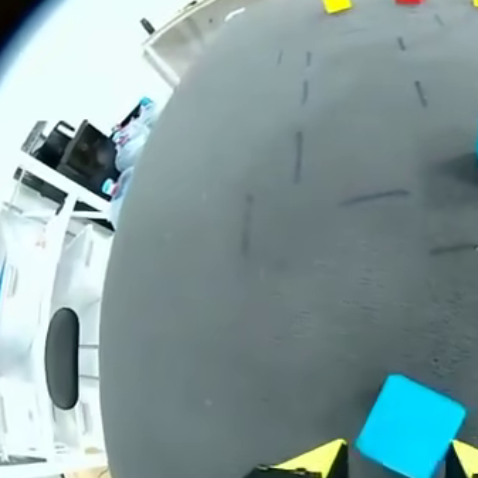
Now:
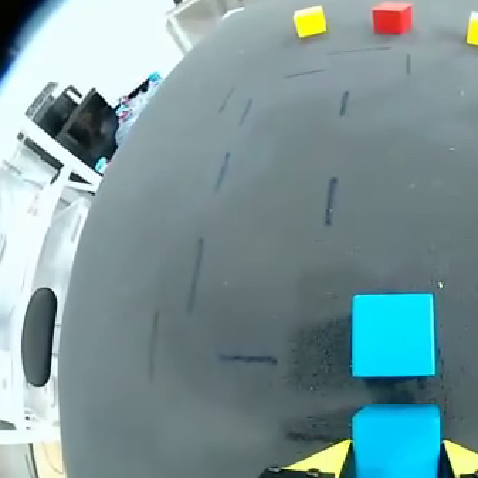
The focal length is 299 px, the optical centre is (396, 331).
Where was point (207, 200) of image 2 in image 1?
[293, 113]
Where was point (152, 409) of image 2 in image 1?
[244, 291]
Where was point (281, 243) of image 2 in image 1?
[385, 122]
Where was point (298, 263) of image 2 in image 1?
[406, 131]
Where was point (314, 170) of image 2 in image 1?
[395, 81]
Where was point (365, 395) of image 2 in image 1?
out of view
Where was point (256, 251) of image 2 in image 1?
[361, 130]
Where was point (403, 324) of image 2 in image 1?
out of view
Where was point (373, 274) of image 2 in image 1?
[473, 131]
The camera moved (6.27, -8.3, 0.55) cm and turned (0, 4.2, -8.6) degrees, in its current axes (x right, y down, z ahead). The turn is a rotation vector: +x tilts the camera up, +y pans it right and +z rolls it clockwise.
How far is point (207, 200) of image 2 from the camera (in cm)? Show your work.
In image 1: (293, 113)
Lens distortion: too large to triangulate
Depth by eye ≈ 15.5 cm
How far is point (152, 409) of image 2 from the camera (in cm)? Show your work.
In image 1: (244, 291)
Lens distortion: too large to triangulate
Depth by eye ≈ 13.5 cm
